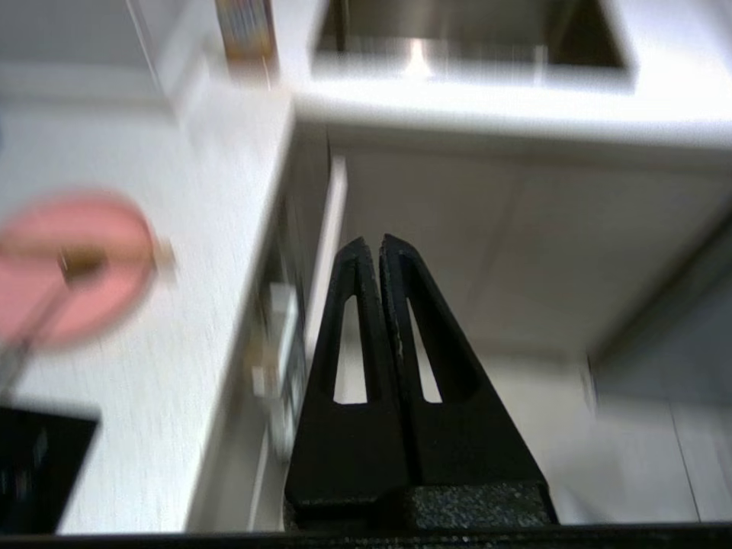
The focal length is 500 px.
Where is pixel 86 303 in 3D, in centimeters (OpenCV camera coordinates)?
(-30.4, 3.2, 51.3)

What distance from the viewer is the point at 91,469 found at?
0.42 meters

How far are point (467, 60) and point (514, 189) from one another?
40.3 cm

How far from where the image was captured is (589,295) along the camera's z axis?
107.6 centimetres

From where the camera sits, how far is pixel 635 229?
35.52 inches

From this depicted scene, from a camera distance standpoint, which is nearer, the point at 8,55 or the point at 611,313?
the point at 8,55

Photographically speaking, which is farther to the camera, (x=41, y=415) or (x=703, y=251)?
(x=703, y=251)

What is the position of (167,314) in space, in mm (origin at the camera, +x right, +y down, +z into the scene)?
(-216, 43, 519)

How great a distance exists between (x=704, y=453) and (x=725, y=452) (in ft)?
0.17

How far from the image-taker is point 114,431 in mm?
443

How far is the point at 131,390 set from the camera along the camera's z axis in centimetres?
46.6

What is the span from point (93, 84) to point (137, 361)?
438 millimetres

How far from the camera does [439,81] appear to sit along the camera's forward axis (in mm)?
783

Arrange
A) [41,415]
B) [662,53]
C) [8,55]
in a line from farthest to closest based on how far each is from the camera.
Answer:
1. [662,53]
2. [8,55]
3. [41,415]

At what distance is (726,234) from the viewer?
886 mm

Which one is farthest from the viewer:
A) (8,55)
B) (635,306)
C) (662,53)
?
(635,306)

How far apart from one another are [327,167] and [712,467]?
4.101 feet

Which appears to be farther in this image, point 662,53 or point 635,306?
point 635,306

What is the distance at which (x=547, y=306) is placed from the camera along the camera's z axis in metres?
1.12

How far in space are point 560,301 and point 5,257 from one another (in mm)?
1005

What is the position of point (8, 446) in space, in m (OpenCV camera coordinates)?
(-0.328, 0.157, 0.424)

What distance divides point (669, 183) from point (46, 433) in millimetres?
905

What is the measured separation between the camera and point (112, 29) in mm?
606
